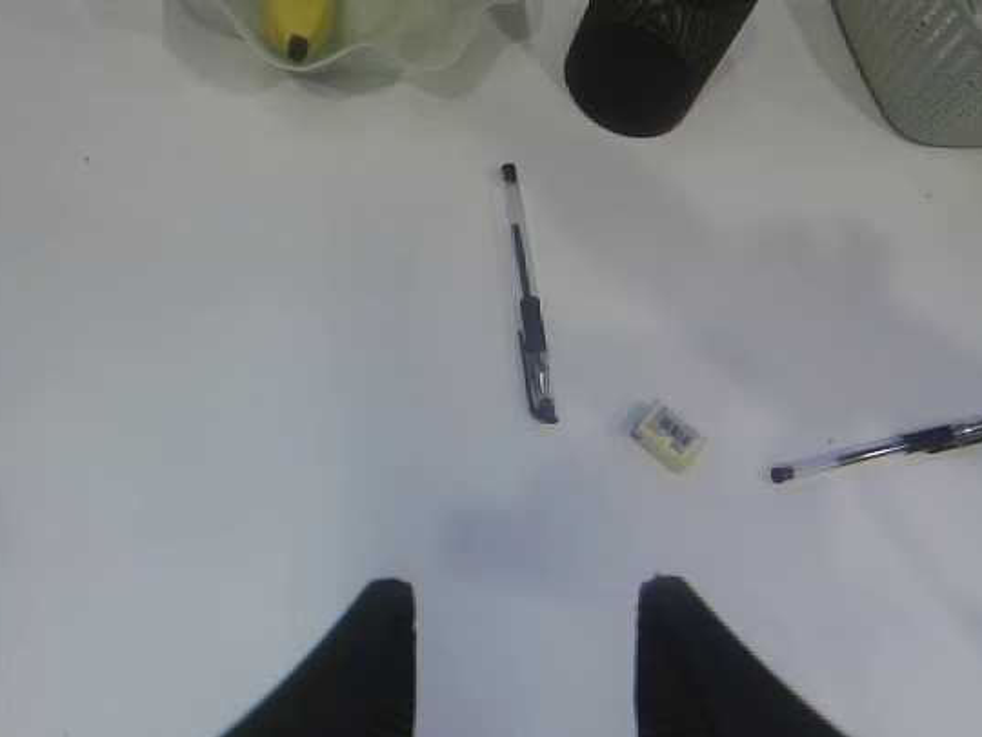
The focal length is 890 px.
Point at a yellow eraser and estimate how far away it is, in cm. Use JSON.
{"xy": [662, 432], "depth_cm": 44.1}
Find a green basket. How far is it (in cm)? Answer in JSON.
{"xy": [950, 86], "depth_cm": 53.1}
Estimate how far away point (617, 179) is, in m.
0.506
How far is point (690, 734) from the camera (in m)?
0.092
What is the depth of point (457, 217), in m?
0.469
